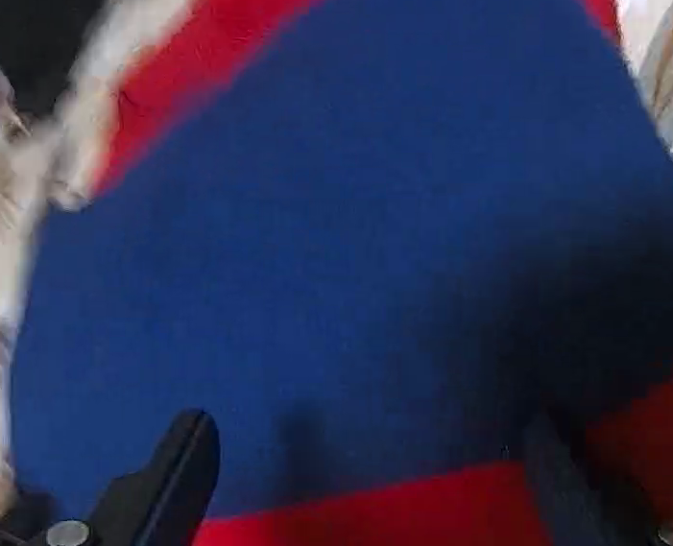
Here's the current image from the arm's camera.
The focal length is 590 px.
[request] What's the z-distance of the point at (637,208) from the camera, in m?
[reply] Roughly 0.107 meters from the viewpoint.
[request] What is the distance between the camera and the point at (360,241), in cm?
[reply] It's 15.9 centimeters away.
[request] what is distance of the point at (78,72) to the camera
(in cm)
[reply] It's 57.2 centimeters away.
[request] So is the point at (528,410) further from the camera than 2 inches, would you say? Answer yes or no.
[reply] yes
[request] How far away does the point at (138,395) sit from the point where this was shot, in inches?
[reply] Its depth is about 8.6 inches.
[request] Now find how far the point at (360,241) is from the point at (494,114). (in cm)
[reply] Estimated: 4.9 centimeters.
